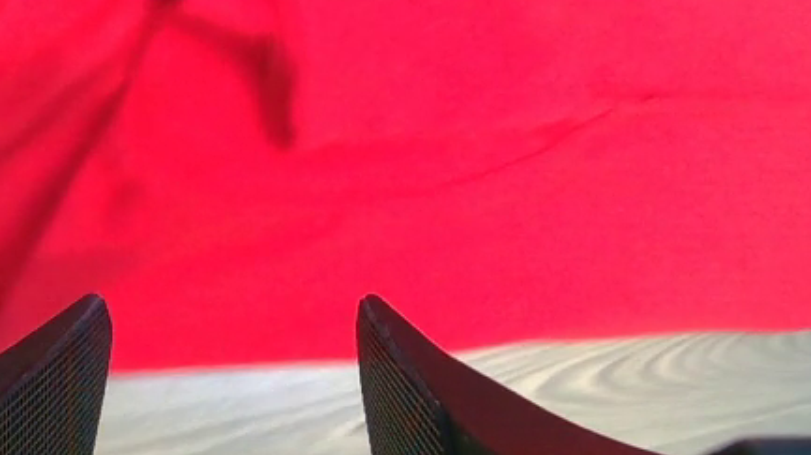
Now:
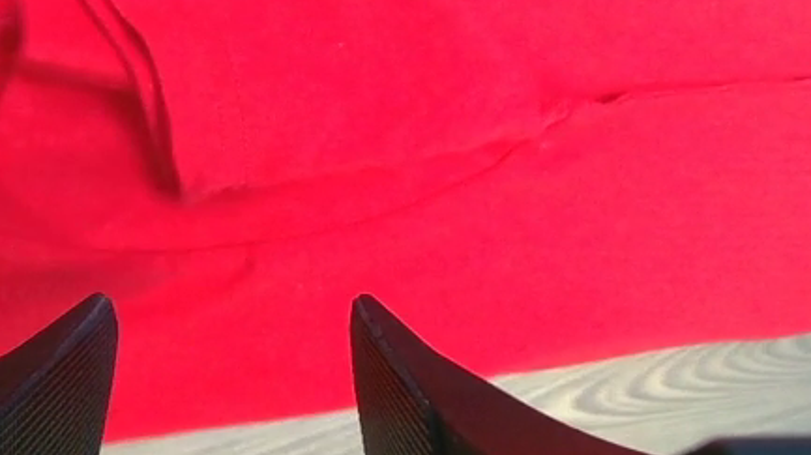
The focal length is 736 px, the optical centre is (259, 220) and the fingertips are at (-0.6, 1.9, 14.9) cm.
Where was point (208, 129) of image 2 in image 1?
[319, 89]
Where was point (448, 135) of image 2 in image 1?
[518, 112]
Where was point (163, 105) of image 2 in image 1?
[285, 66]
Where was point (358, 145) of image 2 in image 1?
[442, 113]
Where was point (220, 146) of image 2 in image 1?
[326, 105]
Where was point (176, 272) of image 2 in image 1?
[279, 216]
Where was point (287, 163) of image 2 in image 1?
[381, 125]
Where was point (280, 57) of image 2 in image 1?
[382, 30]
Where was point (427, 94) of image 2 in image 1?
[502, 75]
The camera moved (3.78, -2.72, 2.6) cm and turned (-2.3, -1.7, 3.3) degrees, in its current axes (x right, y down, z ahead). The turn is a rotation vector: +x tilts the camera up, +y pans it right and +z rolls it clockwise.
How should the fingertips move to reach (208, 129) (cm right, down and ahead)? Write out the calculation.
Same point in image 1: (319, 89)
Lens distortion: small
Corrected for the turn = (319, 89) rotated by (2.3, 1.7, -3.3) degrees = (333, 54)
Parallax in x = 333 - 208 = 125 px
Pixels from centre = 333 - 259 = 74 px
Depth = (focal length * move right - pixels from centre * move ahead) / parallax = (736 * 3.78 - 74 * 2.6) / 125 = (2782.08 - 192.4) / 125 = 2589.68 / 125 = 20.7 cm
Right of the camera = (x - centre x) * depth / focal length = (208 - 259) * 20.7 / 736 = -1.4 cm
Down from the camera = (y - centre y) * depth / focal length = (129 - 220) * 20.7 / 736 = -2.6 cm
From the fingertips = (right, down, depth) - fingertips = (-1.4, -2.6, 20.7) - (-0.6, 1.9, 14.9) = (-0.8, -4.5, 5.8) cm
Between the fingers? no
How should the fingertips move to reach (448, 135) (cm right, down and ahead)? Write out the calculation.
Same point in image 1: (518, 112)
Lens distortion: small
Corrected for the turn = (518, 112) rotated by (2.3, 1.7, -3.3) degrees = (537, 65)
Parallax in x = 537 - 448 = 89 px
Pixels from centre = 537 - 259 = 278 px
Depth = (focal length * move right - pixels from centre * move ahead) / parallax = (736 * 3.78 - 278 * 2.6) / 89 = (2782.08 - 722.8) / 89 = 2059.28 / 89 = 23.1 cm
Right of the camera = (x - centre x) * depth / focal length = (448 - 259) * 23.1 / 736 = 5.9 cm
Down from the camera = (y - centre y) * depth / focal length = (135 - 220) * 23.1 / 736 = -2.7 cm
From the fingertips = (right, down, depth) - fingertips = (5.9, -2.7, 23.1) - (-0.6, 1.9, 14.9) = (6.5, -4.6, 8.2) cm
Between the fingers? no
